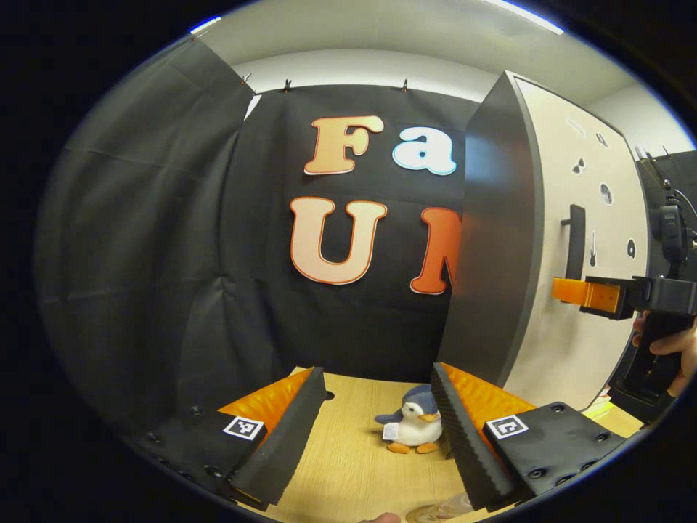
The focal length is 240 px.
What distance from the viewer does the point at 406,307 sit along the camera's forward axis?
0.71m

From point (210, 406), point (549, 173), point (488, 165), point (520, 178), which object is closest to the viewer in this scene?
point (549, 173)

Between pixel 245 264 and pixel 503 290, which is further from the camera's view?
pixel 245 264

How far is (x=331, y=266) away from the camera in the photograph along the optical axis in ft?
2.48

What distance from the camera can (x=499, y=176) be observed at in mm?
338

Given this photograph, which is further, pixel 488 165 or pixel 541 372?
pixel 488 165

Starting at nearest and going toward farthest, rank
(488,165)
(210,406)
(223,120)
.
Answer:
(488,165), (210,406), (223,120)

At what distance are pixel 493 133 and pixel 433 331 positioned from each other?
2.230ft

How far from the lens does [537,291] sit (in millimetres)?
227

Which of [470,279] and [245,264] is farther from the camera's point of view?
[245,264]

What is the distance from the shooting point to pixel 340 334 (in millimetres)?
756

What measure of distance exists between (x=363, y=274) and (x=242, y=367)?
64.1cm

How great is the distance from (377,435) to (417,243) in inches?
25.58

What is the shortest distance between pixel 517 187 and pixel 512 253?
0.12 metres

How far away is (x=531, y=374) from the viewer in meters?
0.23

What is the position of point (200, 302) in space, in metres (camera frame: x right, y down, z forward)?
(-0.511, 0.153, 0.665)

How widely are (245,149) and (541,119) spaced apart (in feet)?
3.07

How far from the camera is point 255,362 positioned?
80.3 cm

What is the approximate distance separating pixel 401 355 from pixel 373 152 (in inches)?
32.34

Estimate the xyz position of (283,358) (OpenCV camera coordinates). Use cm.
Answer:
(-27.2, 43.7, 83.7)

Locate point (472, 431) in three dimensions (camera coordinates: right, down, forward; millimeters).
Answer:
(48, 80, 60)

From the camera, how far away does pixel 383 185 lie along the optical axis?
0.74m

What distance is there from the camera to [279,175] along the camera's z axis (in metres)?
0.80
